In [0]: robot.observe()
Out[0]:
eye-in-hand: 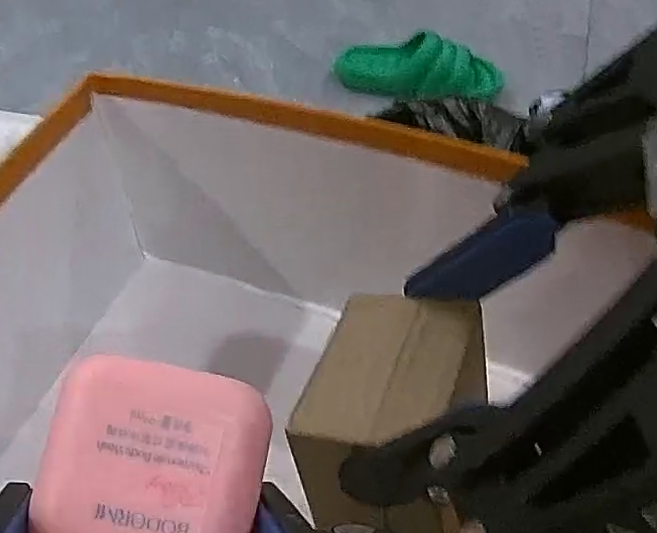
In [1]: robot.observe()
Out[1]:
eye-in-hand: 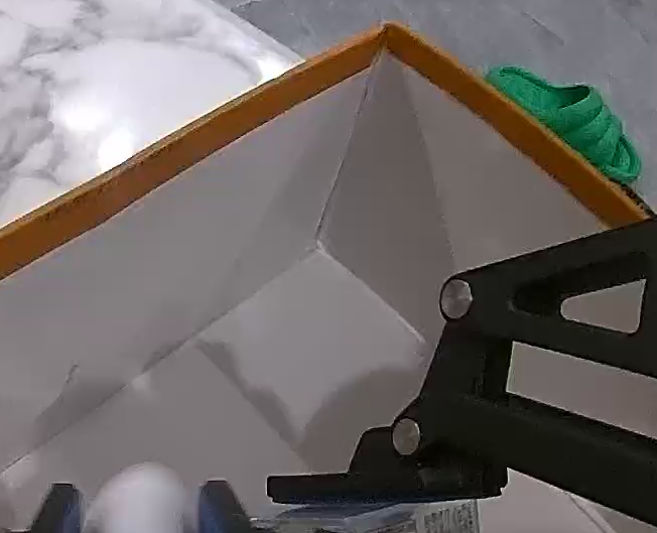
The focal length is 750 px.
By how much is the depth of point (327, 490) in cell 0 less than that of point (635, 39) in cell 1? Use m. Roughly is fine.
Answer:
1.18 metres
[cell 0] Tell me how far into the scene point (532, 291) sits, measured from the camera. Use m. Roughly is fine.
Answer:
0.28 metres
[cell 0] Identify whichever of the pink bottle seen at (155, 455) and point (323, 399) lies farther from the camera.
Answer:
point (323, 399)
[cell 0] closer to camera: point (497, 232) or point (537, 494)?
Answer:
point (537, 494)
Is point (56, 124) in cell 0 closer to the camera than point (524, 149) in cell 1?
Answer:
no
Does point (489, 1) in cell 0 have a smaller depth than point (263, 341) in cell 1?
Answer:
no
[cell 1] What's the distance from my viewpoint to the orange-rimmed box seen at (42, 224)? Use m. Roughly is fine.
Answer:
0.16 metres
